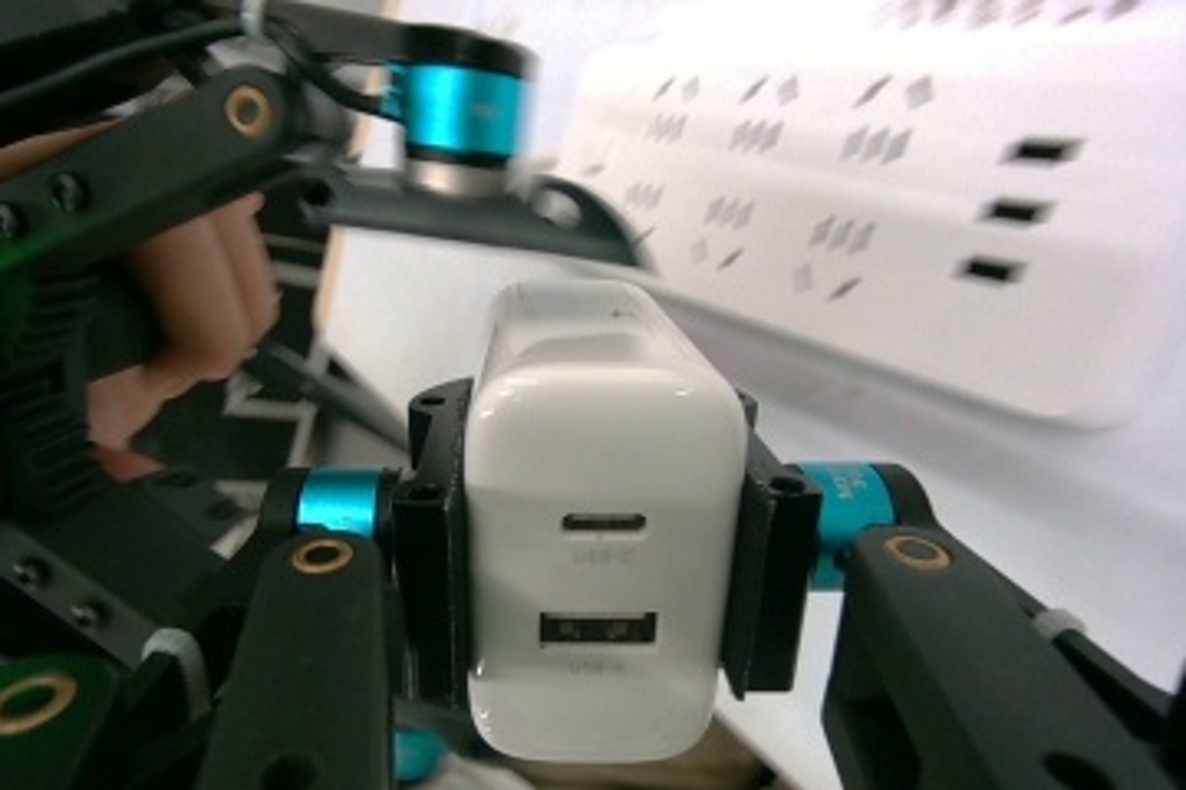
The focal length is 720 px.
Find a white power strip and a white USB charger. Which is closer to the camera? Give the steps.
White power strip: pixel (858, 212), depth ~ 19.6 cm
White USB charger: pixel (604, 544), depth ~ 8.0 cm
Comparison: 8.0 < 19.6
Answer: white USB charger
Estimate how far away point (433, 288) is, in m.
0.447
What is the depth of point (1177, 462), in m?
0.159
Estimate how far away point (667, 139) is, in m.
0.259
